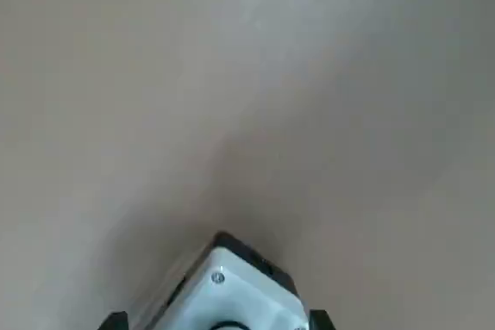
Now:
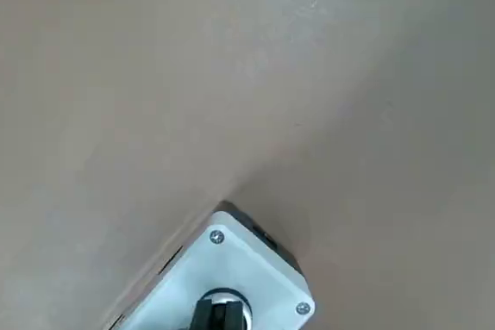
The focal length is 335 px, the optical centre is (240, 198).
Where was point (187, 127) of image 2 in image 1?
[181, 167]
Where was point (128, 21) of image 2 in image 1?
[117, 75]
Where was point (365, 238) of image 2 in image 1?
[354, 253]
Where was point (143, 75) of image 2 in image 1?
[136, 123]
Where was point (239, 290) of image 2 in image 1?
[242, 322]
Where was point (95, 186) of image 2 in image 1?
[100, 228]
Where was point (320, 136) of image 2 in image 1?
[305, 165]
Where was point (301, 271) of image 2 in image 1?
[296, 292]
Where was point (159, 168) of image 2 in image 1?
[158, 207]
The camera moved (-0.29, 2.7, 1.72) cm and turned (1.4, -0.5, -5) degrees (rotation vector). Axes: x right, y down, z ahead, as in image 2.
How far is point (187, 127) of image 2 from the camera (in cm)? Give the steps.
In image 1: (181, 167)
Lens distortion: small
Corrected for the turn = (181, 167) rotated by (-1.4, 0.5, 5) degrees = (187, 170)
Parallax in y = 170 − 127 = 43 px
Pixels from centre = 170 − 198 = -28 px
Depth = (focal length × move down − pixels from centre × move ahead) ÷ parallax = (335 × 2.7 − (-28) × 1.72) ÷ 43 = (904.5 − (-48.16)) ÷ 43 = 952.66 ÷ 43 = 22.2 cm
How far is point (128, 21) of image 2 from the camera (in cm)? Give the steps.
In image 1: (117, 75)
Lens distortion: small
Corrected for the turn = (117, 75) rotated by (-1.4, 0.5, 5) degrees = (132, 75)
Parallax in y = 75 − 21 = 54 px
Pixels from centre = 75 − 198 = -123 px
Depth = (focal length × move down − pixels from centre × move ahead) ÷ parallax = (335 × 2.7 − (-123) × 1.72) ÷ 54 = (904.5 − (-211.56)) ÷ 54 = 1116.06 ÷ 54 = 20.7 cm
